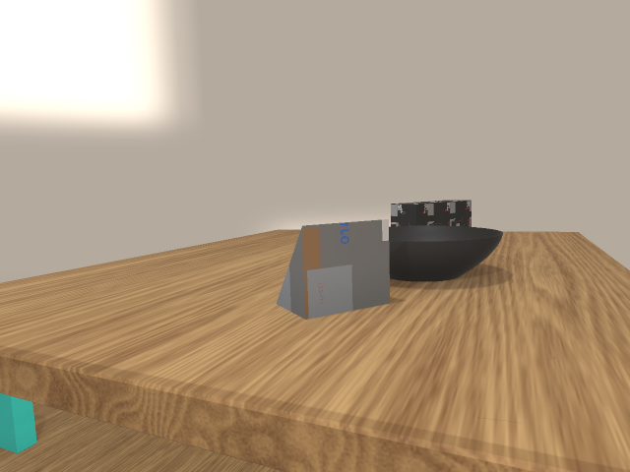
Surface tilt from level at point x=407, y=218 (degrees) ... 90 degrees
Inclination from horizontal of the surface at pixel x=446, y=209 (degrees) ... 90 degrees
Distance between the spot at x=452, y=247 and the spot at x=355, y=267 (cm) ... 11 cm
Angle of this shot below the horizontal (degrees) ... 6 degrees
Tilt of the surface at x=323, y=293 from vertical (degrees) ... 0 degrees
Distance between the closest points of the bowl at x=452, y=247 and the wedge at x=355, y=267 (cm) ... 4 cm
